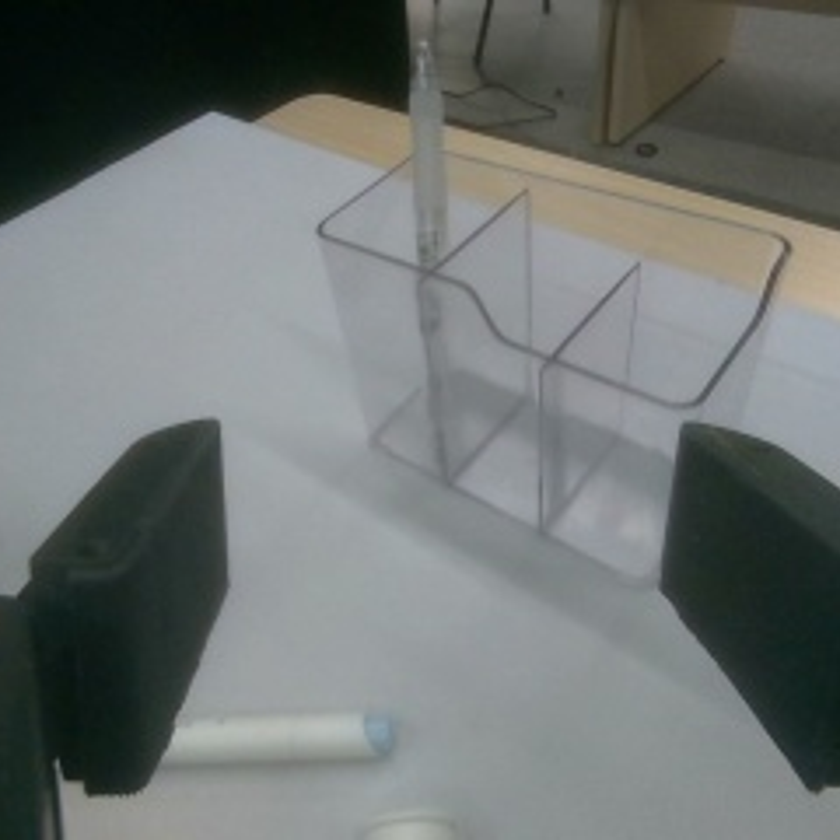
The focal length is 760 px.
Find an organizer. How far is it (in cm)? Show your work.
Location: (628, 316)
Edge pixels: (477, 498), (569, 186)
Apparent size = √((569 − 477)² + (498 − 186)²) = 325 px
Actual size ≈ 11.3 cm
Depth = focal length × actual size / apparent size = 760 × 11.3 / 325 = 26.4 cm
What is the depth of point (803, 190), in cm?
154.8
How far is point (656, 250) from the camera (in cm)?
23.6
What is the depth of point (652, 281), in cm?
24.3
